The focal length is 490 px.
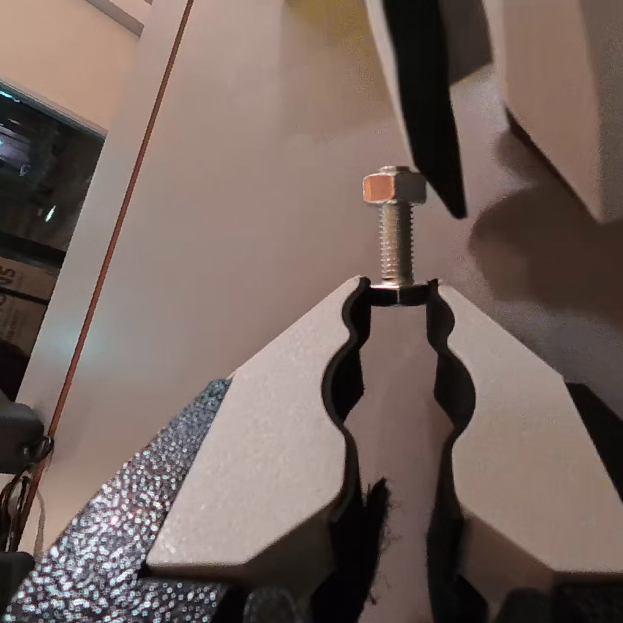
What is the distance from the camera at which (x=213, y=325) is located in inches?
11.11

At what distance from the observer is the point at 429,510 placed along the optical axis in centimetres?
13.7

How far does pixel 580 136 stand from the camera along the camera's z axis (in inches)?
2.81

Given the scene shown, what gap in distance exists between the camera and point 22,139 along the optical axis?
384.6cm

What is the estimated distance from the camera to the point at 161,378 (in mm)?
314

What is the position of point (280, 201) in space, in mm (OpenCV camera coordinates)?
(-13, -57, 267)

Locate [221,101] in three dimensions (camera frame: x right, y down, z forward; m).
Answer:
(-0.061, -0.153, 0.386)

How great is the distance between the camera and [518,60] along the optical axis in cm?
7.3

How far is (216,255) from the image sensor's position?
1.006 feet

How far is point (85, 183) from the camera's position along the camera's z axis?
157.52 inches

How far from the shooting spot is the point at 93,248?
53.5 cm

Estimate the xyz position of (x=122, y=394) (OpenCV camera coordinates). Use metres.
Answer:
(-0.120, 0.057, 0.352)
